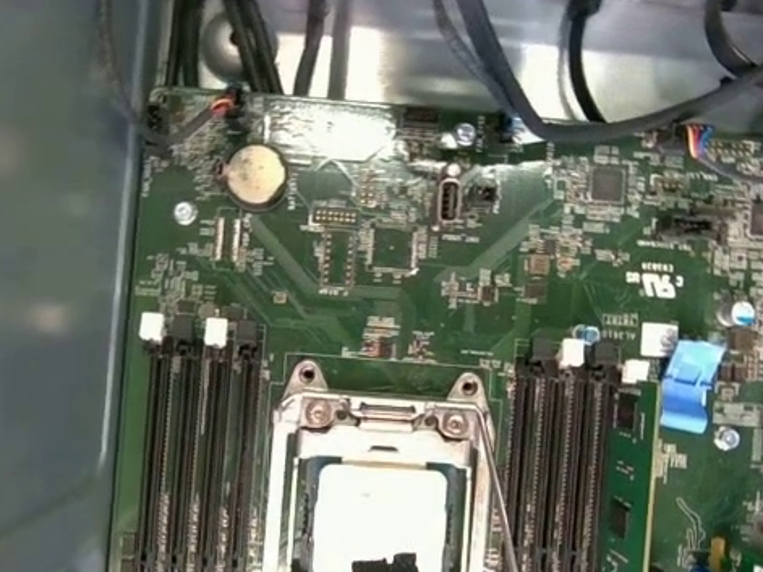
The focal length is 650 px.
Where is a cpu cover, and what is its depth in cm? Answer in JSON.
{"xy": [386, 418], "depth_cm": 21.5}
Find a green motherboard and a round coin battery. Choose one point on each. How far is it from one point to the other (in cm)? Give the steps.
Green motherboard: at (370, 258), depth ≈ 22.3 cm
Round coin battery: at (258, 175), depth ≈ 21.7 cm
Gap across the image ≈ 4.7 cm
Depth gap = 22.3 − 21.7 = 0.6 cm
Straight-line distance = √(gap across the image² + depth gap²) = √(4.7² + 0.6²) = 4.7 cm
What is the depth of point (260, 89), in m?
0.232
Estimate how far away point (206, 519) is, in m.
0.216
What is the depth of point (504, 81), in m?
0.184
